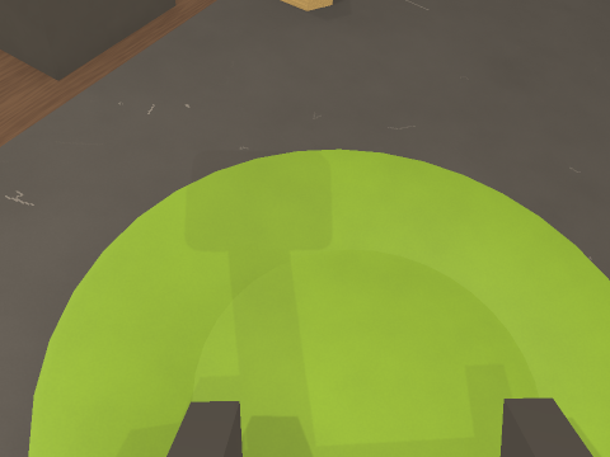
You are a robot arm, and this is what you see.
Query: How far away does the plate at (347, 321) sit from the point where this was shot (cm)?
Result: roughly 23.4 cm
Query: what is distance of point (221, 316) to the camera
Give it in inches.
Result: roughly 9.0 in
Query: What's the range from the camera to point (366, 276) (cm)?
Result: roughly 24.8 cm
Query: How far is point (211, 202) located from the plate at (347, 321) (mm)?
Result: roughly 73 mm
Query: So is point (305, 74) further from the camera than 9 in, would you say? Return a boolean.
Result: true
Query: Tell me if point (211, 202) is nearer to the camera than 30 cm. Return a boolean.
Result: true
